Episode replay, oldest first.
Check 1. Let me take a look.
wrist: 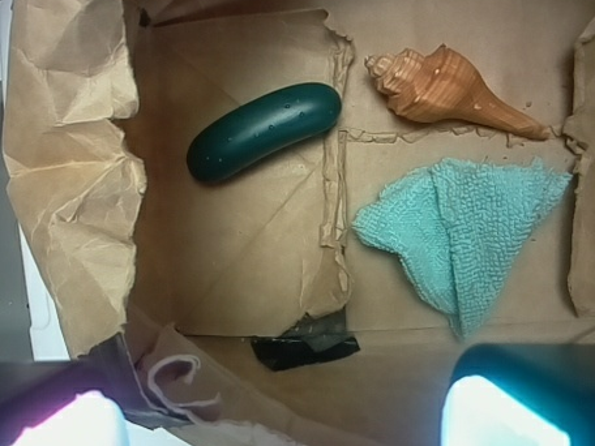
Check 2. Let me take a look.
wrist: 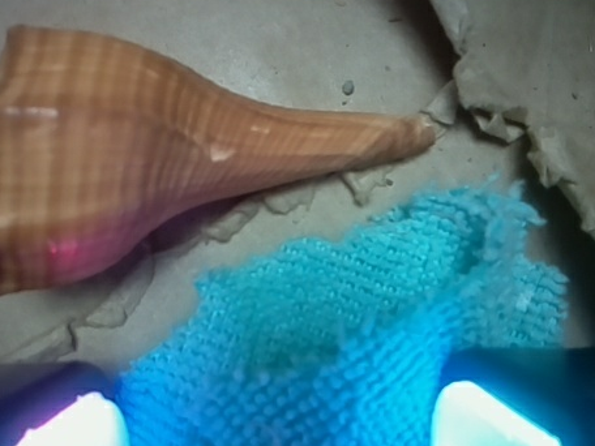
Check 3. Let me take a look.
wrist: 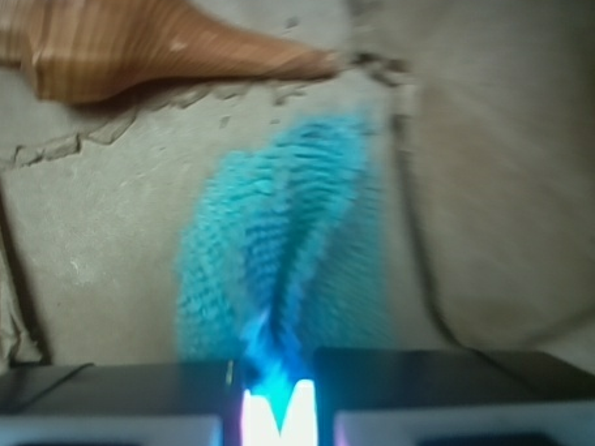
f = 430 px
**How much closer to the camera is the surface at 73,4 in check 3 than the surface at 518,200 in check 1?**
8.9 centimetres

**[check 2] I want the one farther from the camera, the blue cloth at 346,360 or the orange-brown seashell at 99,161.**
the blue cloth

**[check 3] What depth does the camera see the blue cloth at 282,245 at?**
9.4 centimetres

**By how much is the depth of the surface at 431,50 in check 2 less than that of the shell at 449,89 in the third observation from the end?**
9.4 centimetres

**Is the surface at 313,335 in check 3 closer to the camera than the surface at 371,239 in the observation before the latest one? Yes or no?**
no

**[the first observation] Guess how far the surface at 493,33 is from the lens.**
19.5 centimetres

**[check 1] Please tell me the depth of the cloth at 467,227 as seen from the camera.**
17.6 centimetres

